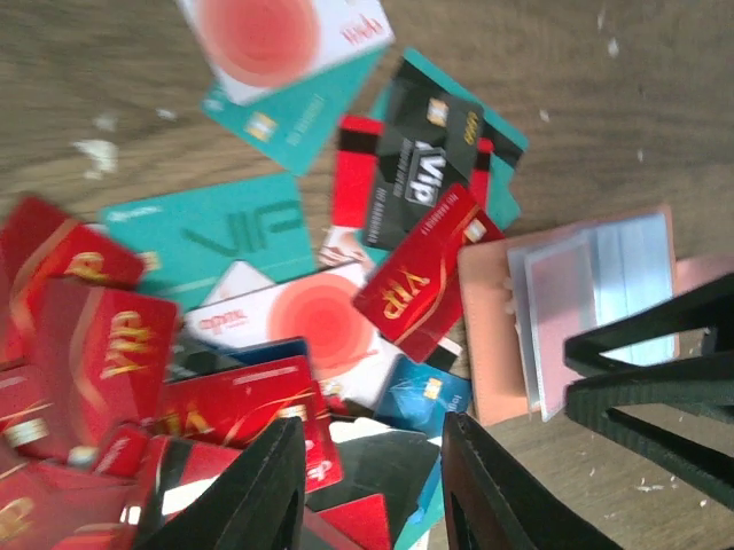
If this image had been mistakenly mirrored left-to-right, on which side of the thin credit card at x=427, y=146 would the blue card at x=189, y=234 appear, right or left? right
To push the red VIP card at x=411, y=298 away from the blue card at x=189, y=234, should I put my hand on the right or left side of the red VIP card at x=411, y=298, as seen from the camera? left
